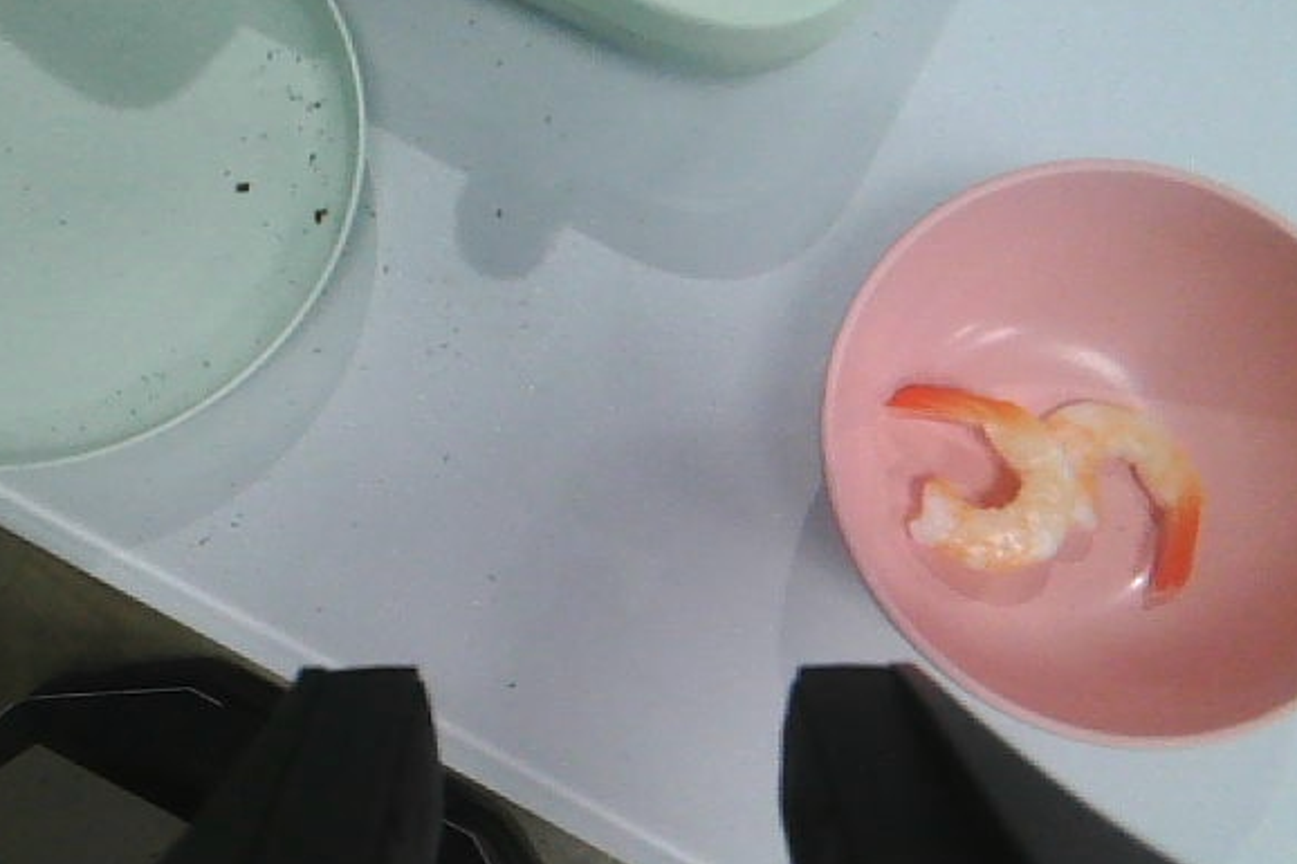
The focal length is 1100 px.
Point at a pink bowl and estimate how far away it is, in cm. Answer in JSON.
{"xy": [1141, 286], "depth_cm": 29.3}
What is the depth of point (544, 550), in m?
0.308
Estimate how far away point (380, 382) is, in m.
0.318
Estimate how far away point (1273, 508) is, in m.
0.284
